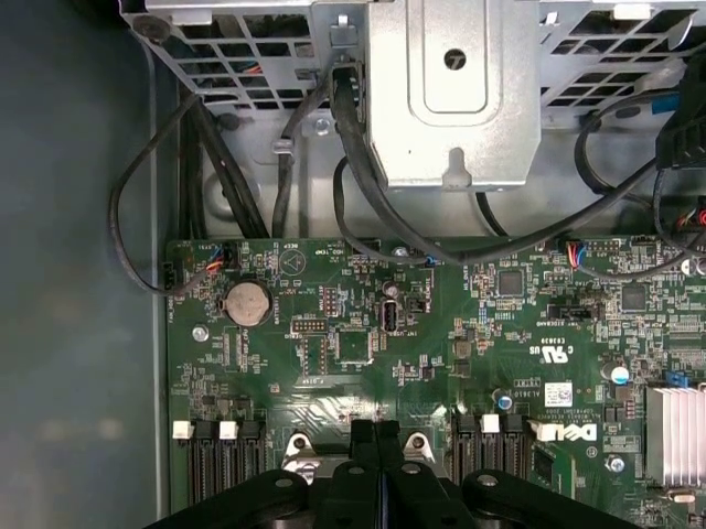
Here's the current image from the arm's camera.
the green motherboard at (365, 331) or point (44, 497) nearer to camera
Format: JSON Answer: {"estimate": "point (44, 497)"}
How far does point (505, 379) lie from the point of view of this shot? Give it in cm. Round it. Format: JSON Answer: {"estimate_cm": 20}
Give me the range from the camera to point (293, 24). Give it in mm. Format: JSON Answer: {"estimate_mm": 137}
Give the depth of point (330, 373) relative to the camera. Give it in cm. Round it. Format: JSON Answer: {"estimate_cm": 21}
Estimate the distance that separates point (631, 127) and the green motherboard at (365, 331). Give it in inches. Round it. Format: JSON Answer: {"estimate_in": 7}
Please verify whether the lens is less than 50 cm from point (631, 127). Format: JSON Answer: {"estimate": true}
